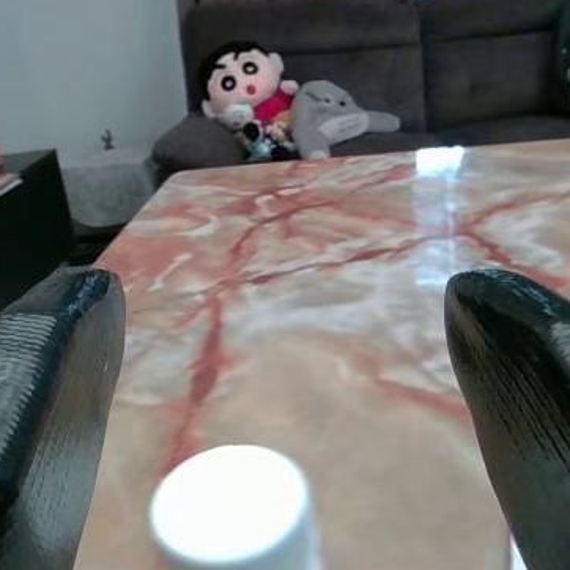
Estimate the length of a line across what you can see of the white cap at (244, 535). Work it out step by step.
True size ≈ 2.9 cm
Edge pixels: (159, 550), (314, 523)
Size in the image = √((314 - 159)² + (550 - 523)²) = 157 px
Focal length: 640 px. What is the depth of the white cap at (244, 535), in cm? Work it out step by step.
Distance from the camera = focal length · true size / size in the image = 640 · 2.9 / 157 = 11.8 cm
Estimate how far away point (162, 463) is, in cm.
32.7
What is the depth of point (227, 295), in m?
0.501
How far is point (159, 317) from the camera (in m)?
0.482
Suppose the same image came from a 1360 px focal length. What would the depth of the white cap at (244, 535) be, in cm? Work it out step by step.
Distance from the camera = focal length · true size / size in the image = 1360 · 2.9 / 157 = 25.1 cm
